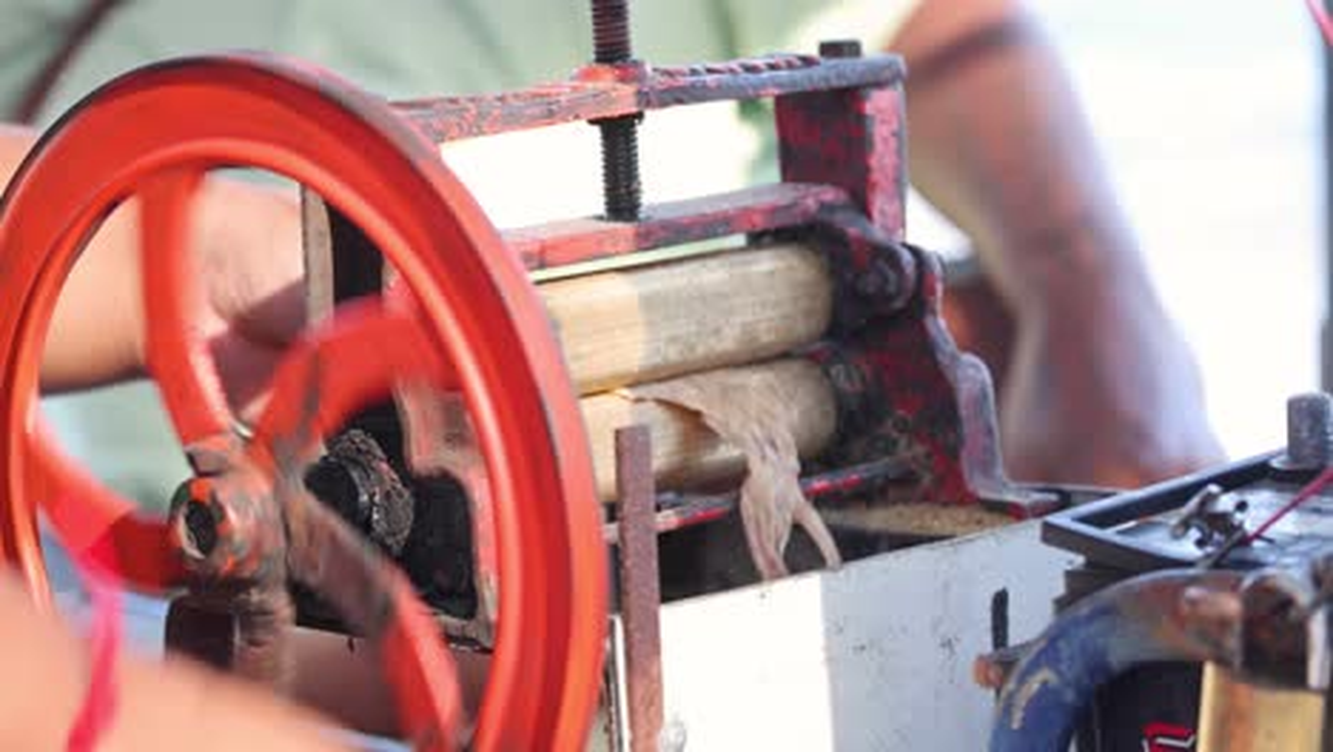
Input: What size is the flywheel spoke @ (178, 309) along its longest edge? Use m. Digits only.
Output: 0.12
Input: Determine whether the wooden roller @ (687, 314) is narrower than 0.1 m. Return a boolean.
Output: True
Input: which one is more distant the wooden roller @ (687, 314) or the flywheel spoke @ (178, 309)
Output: wooden roller
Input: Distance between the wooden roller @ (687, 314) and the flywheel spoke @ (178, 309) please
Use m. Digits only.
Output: 0.36
